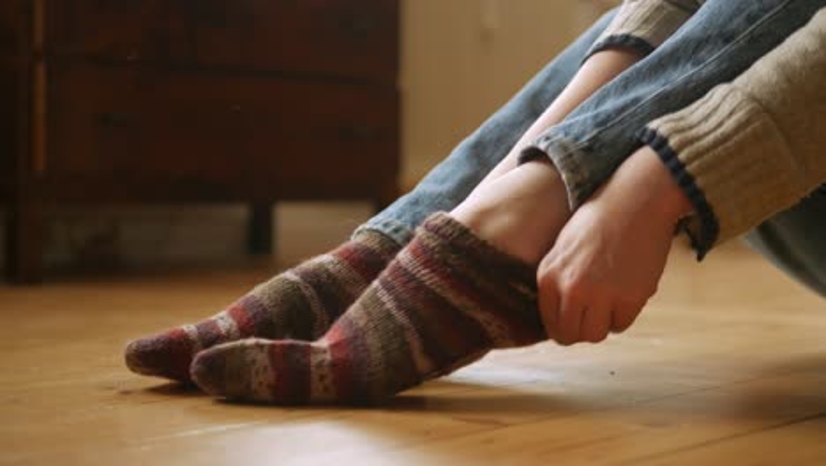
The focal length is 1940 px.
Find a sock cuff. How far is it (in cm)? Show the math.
Pixel: (479, 251)
Endpoints: (426, 221), (535, 283)
Span in the image = √((535 - 426)² + (283 - 221)²) = 125 px
Real span ≈ 9.9 cm
Depth = focal length · real span / span in the image = 1940 · 9.9 / 125 = 153.6 cm
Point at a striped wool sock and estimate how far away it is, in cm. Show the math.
Pixel: (394, 327)
Endpoints: (214, 394), (532, 274)
Span in the image = √((532 - 214)² + (394 - 274)²) = 340 px
Real span ≈ 27.1 cm
Depth = focal length · real span / span in the image = 1940 · 27.1 / 340 = 154.6 cm
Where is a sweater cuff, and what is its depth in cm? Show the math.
Pixel: (726, 165)
Endpoints: (699, 101), (750, 228)
Span in the image = √((750 - 699)² + (228 - 101)²) = 137 px
Real span ≈ 10.3 cm
Depth = focal length · real span / span in the image = 1940 · 10.3 / 137 = 145.9 cm
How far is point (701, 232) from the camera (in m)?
1.489
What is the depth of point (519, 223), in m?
1.529
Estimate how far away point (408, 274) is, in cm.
154.9
